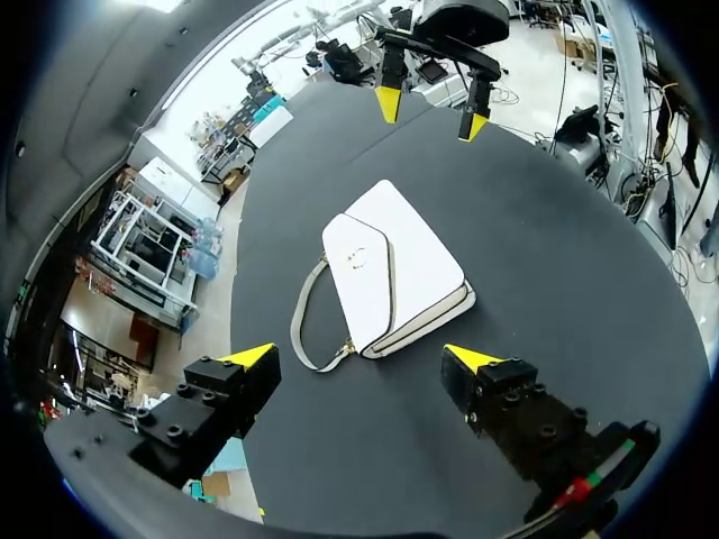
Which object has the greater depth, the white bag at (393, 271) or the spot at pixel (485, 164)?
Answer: the spot at pixel (485, 164)
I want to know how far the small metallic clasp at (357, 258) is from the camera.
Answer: 275 mm
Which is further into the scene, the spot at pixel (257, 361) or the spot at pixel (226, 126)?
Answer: the spot at pixel (226, 126)
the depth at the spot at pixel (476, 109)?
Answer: 193 mm
